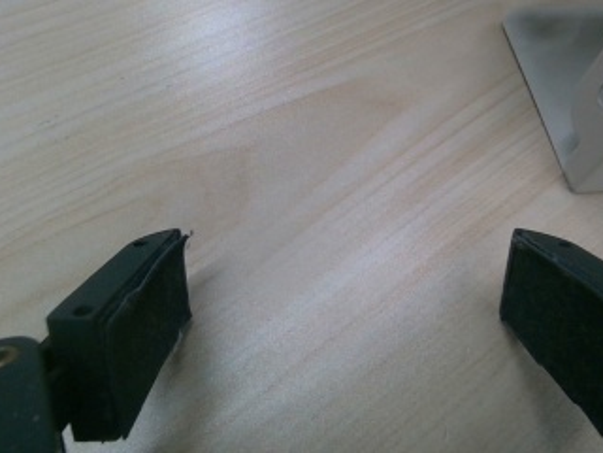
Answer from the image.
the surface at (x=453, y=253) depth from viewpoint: 0.112 m
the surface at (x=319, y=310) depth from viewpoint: 0.104 m
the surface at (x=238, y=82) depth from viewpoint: 0.144 m
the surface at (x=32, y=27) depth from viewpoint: 0.159 m
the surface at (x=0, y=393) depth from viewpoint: 0.049 m
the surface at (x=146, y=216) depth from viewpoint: 0.118 m
